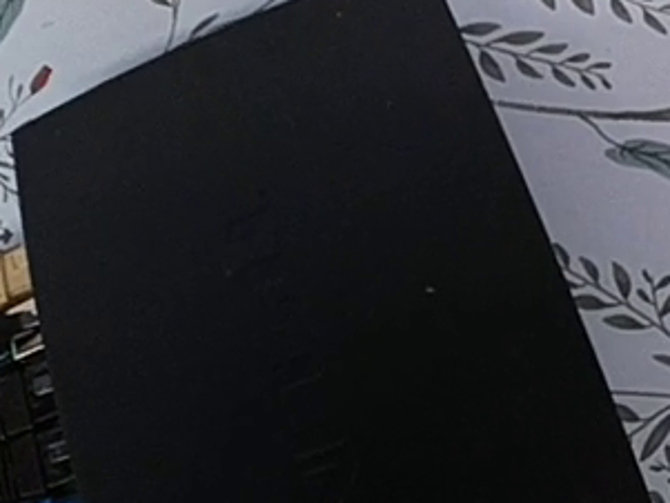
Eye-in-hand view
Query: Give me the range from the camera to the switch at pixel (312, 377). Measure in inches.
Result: That's 5 inches.
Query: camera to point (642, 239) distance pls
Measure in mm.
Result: Estimated at 149 millimetres.
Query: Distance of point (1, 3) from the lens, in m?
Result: It's about 0.21 metres away.
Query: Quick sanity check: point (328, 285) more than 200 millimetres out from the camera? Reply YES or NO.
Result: NO
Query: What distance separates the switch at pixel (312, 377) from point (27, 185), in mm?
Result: My estimate is 79 millimetres.
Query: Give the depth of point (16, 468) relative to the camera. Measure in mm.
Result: It's about 149 millimetres away.
